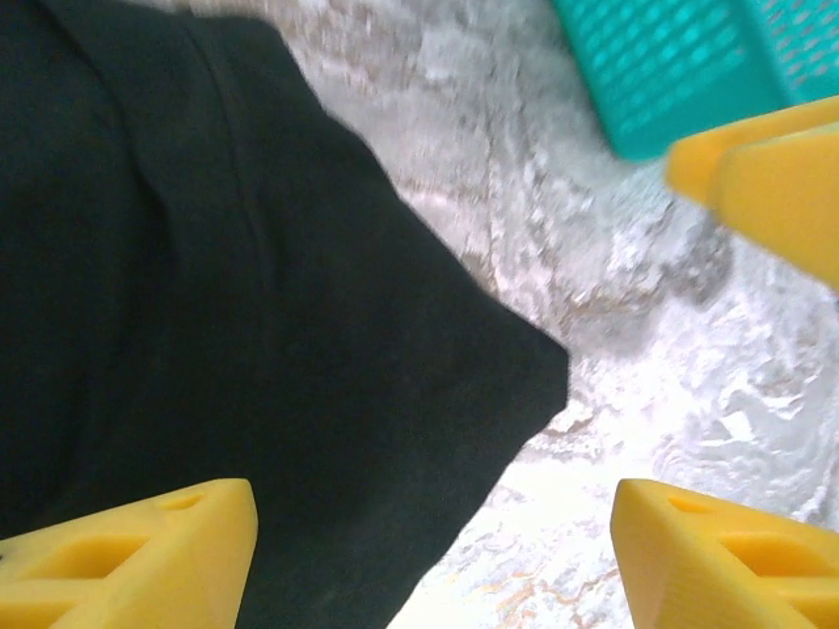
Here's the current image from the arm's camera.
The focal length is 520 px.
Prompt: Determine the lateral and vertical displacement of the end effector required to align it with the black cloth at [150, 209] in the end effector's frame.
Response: left by 8.2 centimetres, up by 3.6 centimetres

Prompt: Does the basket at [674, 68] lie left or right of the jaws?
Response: right

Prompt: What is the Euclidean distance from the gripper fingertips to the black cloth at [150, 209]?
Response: 11.8 centimetres

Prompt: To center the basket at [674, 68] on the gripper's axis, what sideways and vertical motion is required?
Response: right by 11.9 centimetres, up by 7.3 centimetres

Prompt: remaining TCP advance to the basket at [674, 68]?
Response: 21.3 centimetres

